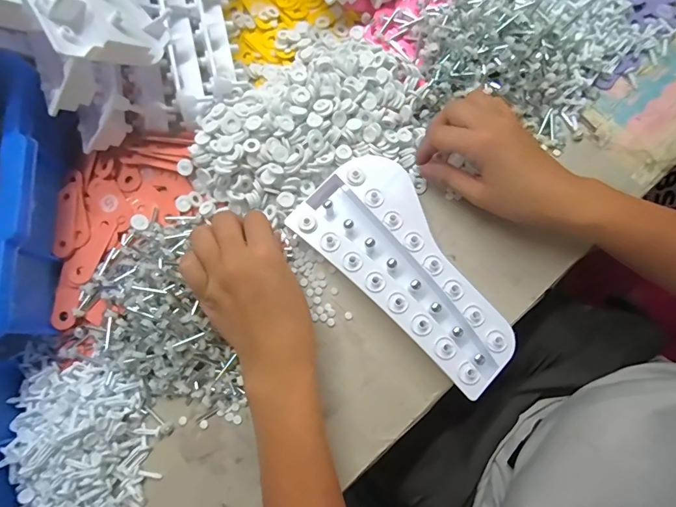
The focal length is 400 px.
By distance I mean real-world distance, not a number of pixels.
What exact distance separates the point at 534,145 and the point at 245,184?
0.264m

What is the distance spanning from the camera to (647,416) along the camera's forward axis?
12.65 inches

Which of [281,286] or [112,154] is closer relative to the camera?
[281,286]

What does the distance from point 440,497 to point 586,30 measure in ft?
1.669

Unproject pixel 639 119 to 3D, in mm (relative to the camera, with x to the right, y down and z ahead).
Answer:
(323, -144, 426)

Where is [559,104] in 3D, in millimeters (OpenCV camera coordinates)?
(235, -157, 421)

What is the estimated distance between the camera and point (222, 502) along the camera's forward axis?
0.346 m

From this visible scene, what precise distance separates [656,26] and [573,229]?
301 millimetres

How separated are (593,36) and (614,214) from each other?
0.218 meters

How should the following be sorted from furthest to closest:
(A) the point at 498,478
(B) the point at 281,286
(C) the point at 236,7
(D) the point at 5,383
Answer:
(C) the point at 236,7, (A) the point at 498,478, (D) the point at 5,383, (B) the point at 281,286

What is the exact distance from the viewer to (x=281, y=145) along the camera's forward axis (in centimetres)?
37.8

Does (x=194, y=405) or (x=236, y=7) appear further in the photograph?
(x=236, y=7)

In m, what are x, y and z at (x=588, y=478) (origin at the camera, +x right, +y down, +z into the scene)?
(0.192, 0.173, 0.305)

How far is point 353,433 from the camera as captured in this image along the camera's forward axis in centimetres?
35.6

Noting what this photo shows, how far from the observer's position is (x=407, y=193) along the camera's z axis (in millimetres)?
376

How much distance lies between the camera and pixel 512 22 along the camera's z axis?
1.283 feet

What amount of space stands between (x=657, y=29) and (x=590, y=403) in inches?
16.41

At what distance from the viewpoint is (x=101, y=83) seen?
1.141ft

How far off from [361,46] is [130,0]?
0.725 ft

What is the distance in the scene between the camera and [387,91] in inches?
15.64

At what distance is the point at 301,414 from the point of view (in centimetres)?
30.1

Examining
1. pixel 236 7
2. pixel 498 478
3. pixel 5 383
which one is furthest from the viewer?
pixel 236 7
